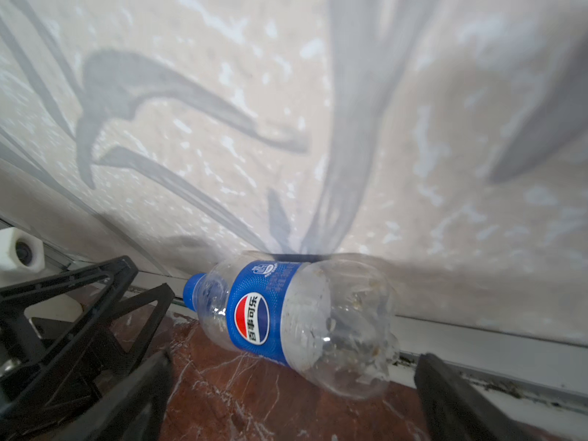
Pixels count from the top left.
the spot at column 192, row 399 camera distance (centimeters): 18.1
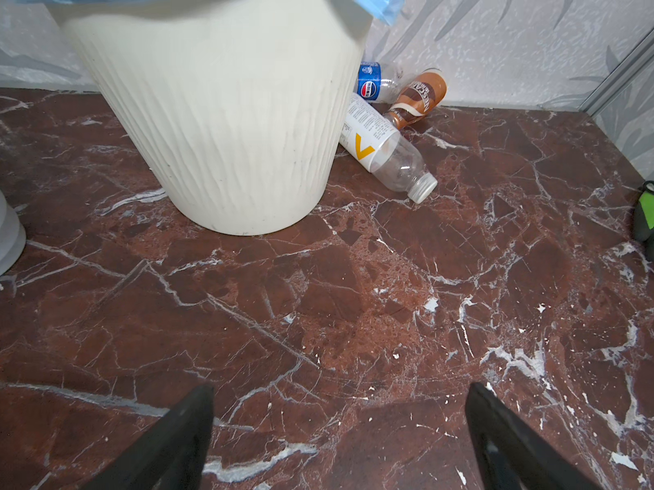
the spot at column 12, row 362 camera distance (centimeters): 25.5
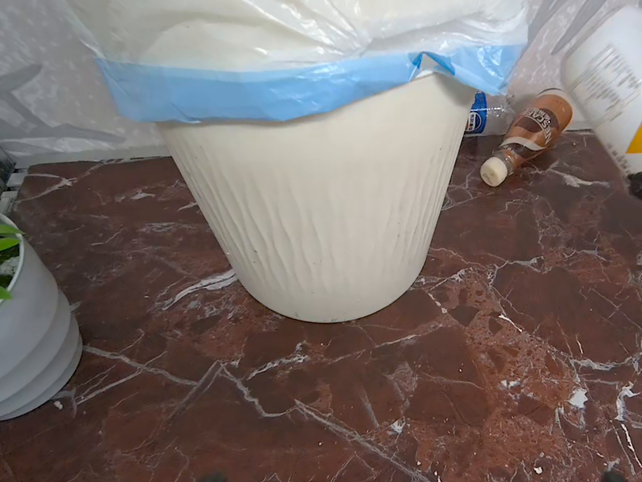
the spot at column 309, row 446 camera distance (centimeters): 33.3
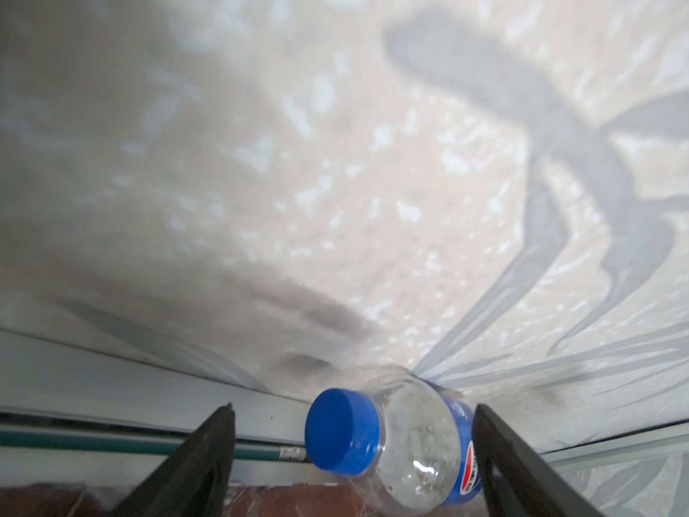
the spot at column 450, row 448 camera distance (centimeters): 14.0
